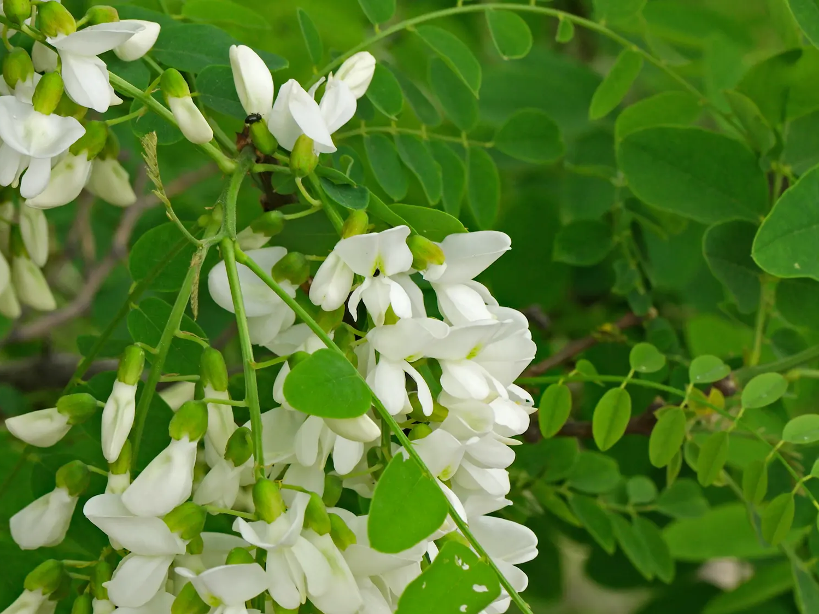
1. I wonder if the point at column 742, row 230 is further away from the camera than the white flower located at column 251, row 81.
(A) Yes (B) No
A
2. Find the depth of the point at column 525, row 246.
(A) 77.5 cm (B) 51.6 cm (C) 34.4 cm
B
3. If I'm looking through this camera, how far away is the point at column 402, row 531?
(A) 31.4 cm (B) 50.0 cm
A
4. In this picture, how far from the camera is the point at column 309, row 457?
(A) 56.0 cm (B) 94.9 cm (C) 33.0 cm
C
